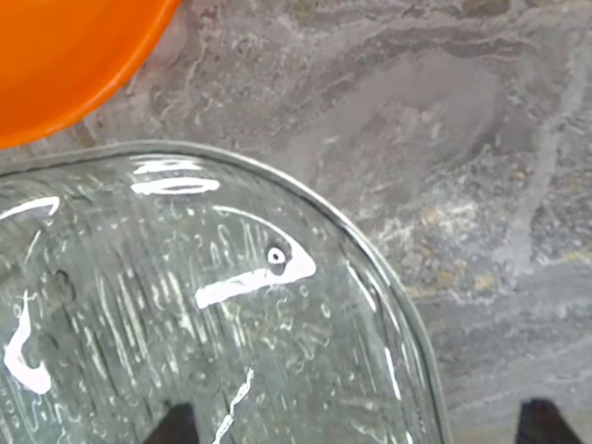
Distance of pixel x=81, y=54 from the lens?
13.5 cm or so.
More than 30 cm between the camera and pixel x=475, y=358?
no
Does pixel x=110, y=396 appear deeper in the image than pixel x=327, y=251?
yes
What's the spatial distance between pixel x=81, y=54 and pixel x=475, y=30?
My estimate is 8.9 cm.
which of pixel x=475, y=30 and pixel x=516, y=266 does the camera see from farther away
Pixel x=516, y=266 is farther.
Pixel x=469, y=157 is how far from the camera?
About 13.2 cm.
